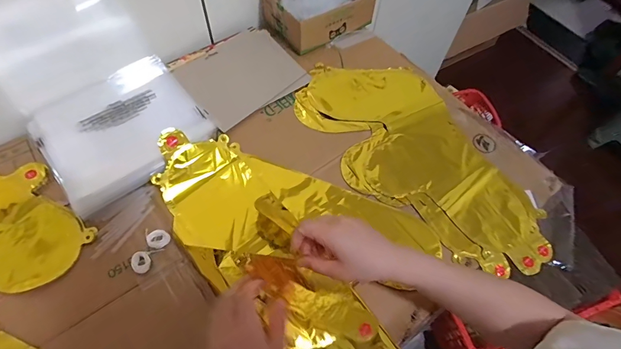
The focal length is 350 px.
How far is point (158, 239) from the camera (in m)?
0.462
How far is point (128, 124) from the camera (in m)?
0.529
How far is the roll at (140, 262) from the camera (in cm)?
44.9
